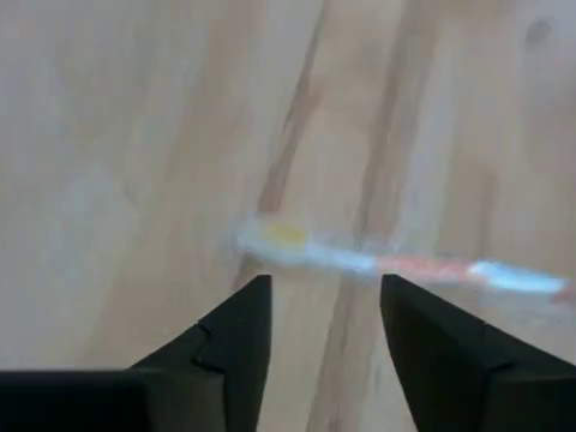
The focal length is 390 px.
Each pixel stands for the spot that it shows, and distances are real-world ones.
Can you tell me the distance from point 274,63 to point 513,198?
16.2cm

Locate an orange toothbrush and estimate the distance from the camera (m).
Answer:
[383, 261], 0.199 m

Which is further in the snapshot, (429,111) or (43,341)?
(429,111)

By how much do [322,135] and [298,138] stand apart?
0.046ft

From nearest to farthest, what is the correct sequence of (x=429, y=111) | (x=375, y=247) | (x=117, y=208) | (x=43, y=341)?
(x=43, y=341), (x=117, y=208), (x=375, y=247), (x=429, y=111)

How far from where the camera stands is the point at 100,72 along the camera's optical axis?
189 millimetres

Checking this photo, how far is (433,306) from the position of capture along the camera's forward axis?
8.2cm

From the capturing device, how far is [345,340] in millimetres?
182

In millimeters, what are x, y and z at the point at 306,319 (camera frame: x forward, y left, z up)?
(181, -9, -48)

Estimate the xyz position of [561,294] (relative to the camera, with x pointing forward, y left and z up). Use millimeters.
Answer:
(221, -157, -45)

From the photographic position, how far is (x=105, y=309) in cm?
16.1

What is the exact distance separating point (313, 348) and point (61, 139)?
14.9 centimetres

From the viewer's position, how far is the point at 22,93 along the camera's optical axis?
17.7cm

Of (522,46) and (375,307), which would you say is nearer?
(375,307)

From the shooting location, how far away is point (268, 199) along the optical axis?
193 millimetres

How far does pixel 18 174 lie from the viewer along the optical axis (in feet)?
0.548

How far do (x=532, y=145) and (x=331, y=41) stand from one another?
145 mm

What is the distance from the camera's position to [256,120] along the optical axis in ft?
0.668
